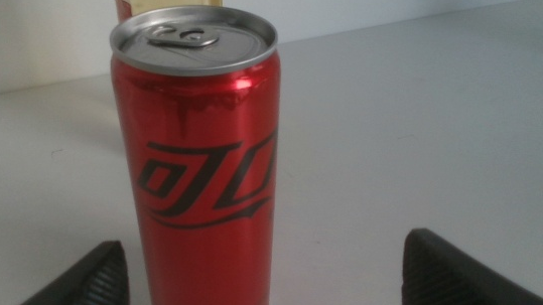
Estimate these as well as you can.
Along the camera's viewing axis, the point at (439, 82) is 48.1 centimeters out.
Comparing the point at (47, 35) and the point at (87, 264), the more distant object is the point at (47, 35).
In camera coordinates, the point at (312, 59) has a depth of 50.9 centimeters.
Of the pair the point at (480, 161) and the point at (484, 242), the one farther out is the point at (480, 161).
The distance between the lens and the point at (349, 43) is 54.7 centimeters.
